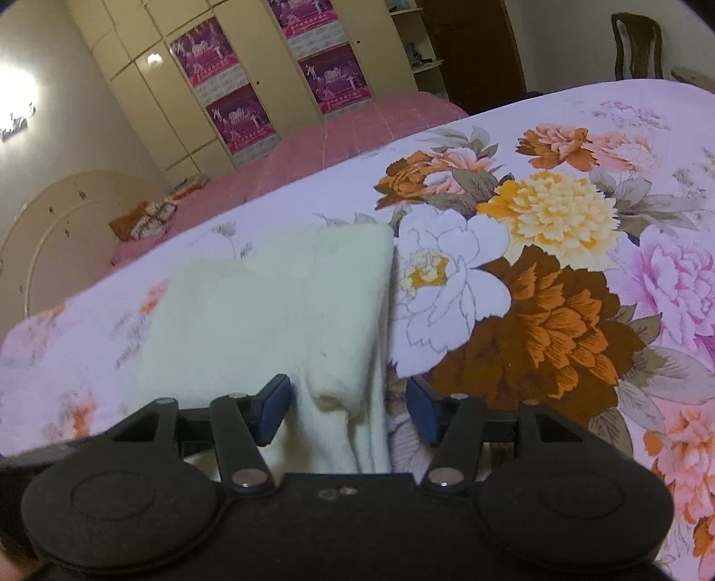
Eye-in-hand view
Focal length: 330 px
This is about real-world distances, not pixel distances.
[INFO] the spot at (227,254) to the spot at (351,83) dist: 226.3 centimetres
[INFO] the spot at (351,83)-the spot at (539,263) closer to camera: the spot at (539,263)
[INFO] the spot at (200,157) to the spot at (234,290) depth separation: 202.2 centimetres
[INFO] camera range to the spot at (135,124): 191.3 centimetres
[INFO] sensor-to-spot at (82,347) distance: 38.4 centimetres
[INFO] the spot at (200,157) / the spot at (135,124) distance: 65.4 centimetres
